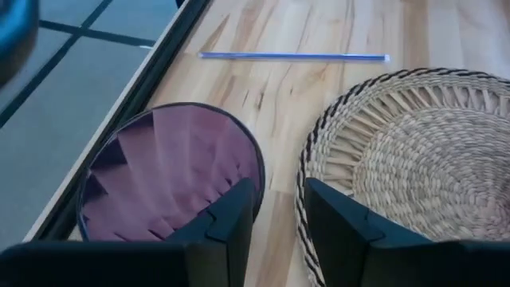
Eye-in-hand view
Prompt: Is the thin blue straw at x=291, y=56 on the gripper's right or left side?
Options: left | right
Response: right

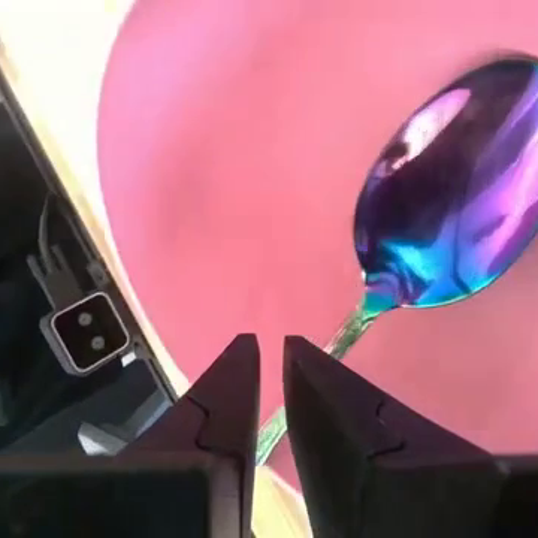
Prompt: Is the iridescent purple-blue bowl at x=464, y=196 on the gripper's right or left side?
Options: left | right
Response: right

